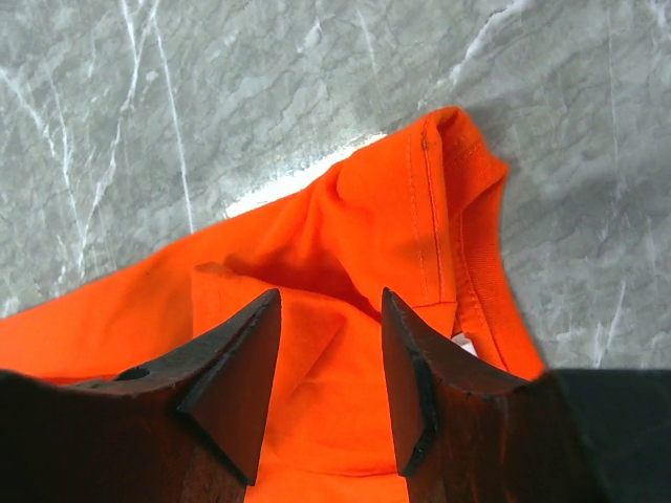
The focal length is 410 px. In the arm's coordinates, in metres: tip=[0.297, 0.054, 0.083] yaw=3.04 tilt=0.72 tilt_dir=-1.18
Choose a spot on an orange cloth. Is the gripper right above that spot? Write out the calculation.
Orange cloth: at (402, 217)
Spot straight below the gripper: (370, 266)
Offset right in the picture ≈ 0.015 m
Offset up in the picture ≈ 0.025 m
Picture right, in the arm's axes = (cos(yaw), sin(yaw)) = (cos(3.04), sin(3.04)) = (-0.995, 0.101)
Picture up, in the arm's axes = (-sin(yaw), cos(yaw)) = (-0.101, -0.995)
Move = offset right × picture right + offset up × picture up = 0.015 × (-0.995, 0.101) + 0.025 × (-0.101, -0.995) = (-0.017, -0.023) m
Goal = tip + move = (0.297, 0.054) + (-0.017, -0.023) = (0.280, 0.031) m
Length of the move = √((-0.017)² + (-0.023)²) = 0.029 m
Lined up (within 0.02 m)? 0.029 ≥ 0.02, so no
